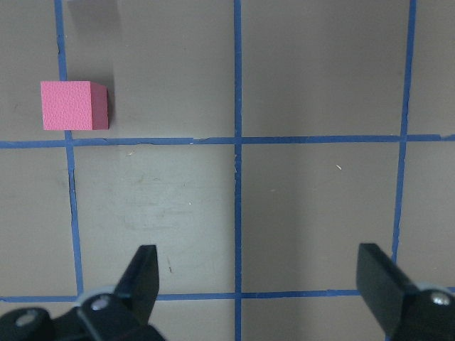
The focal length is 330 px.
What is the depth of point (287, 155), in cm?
48.1
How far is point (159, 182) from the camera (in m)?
0.483
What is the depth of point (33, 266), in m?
0.498
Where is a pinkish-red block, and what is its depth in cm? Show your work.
Position in the image: (75, 106)
Opposite edges: (42, 105), (106, 105)
Apparent size = 106 − 42 = 64 px
Real size ≈ 7.7 cm
Distance = focal length × real size ÷ apparent size = 330 × 7.7 ÷ 64 = 39.7 cm
